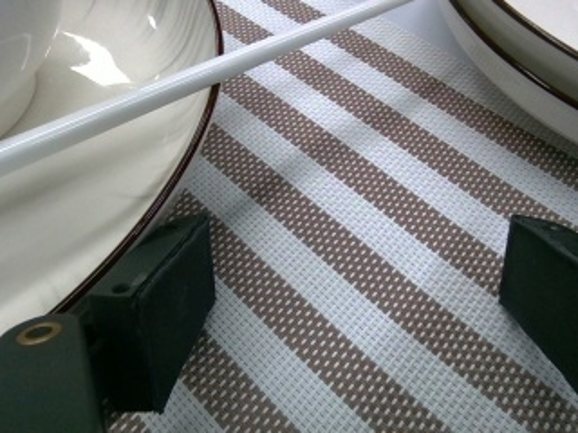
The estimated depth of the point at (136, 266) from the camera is 6.9 centimeters.
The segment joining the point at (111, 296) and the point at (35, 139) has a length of 4.5 centimeters.
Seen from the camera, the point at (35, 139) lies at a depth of 8.5 centimeters.
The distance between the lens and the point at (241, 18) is 15.9 centimeters.
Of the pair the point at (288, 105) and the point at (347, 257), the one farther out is the point at (288, 105).
